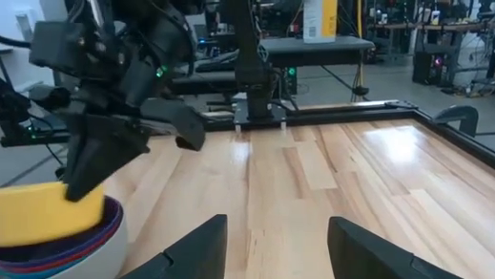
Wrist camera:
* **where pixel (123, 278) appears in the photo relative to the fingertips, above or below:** below
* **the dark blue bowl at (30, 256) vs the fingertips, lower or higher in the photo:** lower
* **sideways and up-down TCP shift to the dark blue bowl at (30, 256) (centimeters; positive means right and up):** [-21.8, -11.4]
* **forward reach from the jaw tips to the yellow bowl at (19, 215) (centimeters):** 13.4
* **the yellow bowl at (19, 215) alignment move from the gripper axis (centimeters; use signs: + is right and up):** [-21.2, -6.9]
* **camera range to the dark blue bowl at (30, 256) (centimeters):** 28.0
